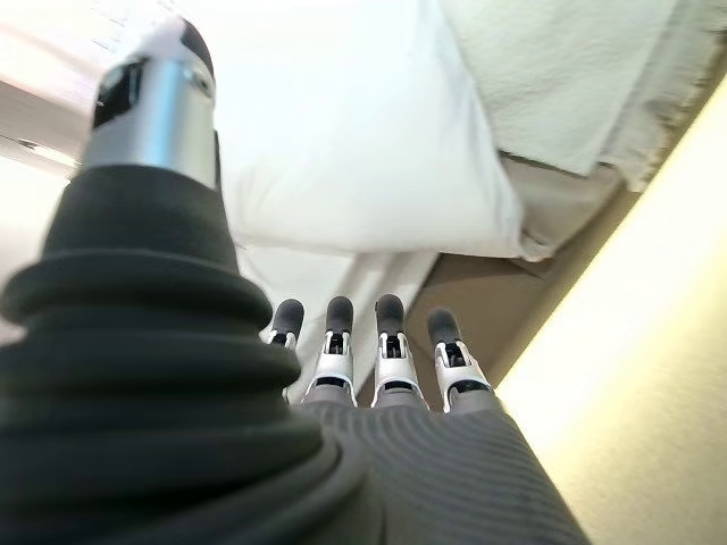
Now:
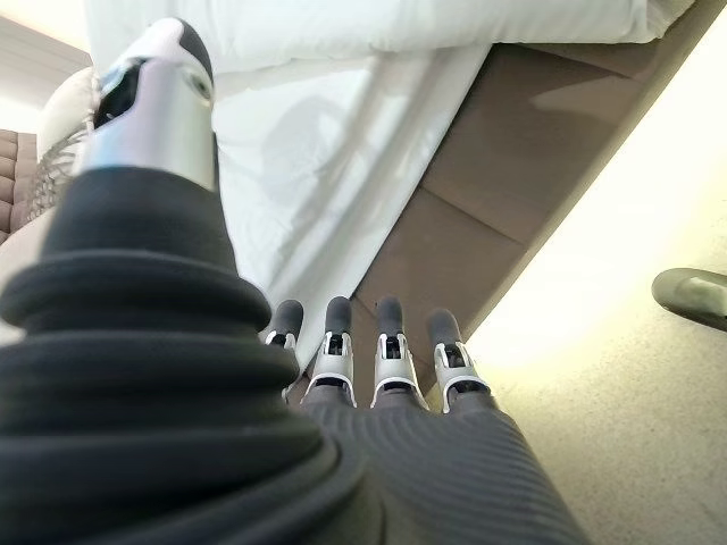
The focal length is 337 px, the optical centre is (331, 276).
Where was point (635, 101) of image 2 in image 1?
[536, 303]
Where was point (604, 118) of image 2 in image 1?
[516, 311]
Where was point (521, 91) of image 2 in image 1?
[463, 281]
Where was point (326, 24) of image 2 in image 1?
[327, 242]
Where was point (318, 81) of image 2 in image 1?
[326, 264]
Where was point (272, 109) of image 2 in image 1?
[297, 272]
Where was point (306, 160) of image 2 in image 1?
[314, 313]
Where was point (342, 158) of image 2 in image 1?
hidden
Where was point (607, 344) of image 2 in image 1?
[557, 478]
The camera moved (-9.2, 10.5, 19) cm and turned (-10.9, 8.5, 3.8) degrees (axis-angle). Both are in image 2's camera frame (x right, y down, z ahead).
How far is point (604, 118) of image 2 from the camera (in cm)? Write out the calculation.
In image 1: (516, 311)
Lens distortion: small
Without the rotation = (516, 311) rotated by (10.9, -8.5, -3.8) degrees = (455, 236)
Disparity in x = 455 - 604 = -149 px
Pixels from centre = 455 - 331 = 124 px
Depth = (focal length × move right - pixels from centre × move ahead) / disparity = (337 × (-9.2) - 124 × 19) / (-149) = (-3100.4 - 2356) / (-149) = -5456.4 / (-149) = 36.6 cm
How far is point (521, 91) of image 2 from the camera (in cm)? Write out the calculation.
In image 1: (463, 281)
Lens distortion: small
Without the rotation = (463, 281) rotated by (10.9, -8.5, -3.8) degrees = (408, 210)
Disparity in y = 210 - 91 = 119 px
Pixels from centre = 210 - 276 = -66 px
Depth = (focal length × move down - pixels from centre × move ahead) / disparity = (337 × 10.5 - (-66) × 19) / 119 = (3538.5 - (-1254)) / 119 = 4792.5 / 119 = 40.3 cm
